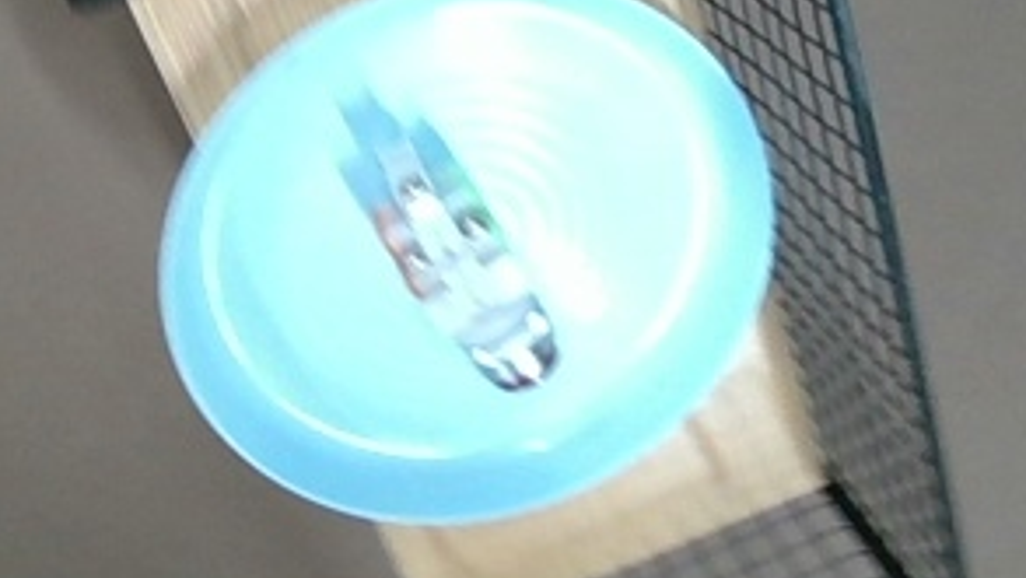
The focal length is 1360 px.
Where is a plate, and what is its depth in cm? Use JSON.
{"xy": [306, 355], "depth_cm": 42.5}
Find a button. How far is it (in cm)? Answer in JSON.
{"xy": [449, 239], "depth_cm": 37.5}
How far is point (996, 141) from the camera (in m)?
0.63
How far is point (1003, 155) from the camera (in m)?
0.64
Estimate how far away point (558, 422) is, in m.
0.45
